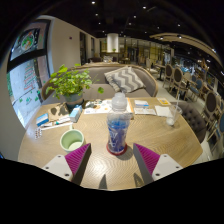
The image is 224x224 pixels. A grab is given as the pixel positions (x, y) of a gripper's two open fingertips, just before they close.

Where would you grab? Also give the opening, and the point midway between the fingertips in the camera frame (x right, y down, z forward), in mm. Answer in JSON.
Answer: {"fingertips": [[102, 105], [135, 108]], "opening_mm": 84, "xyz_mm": [17, -12, 224]}

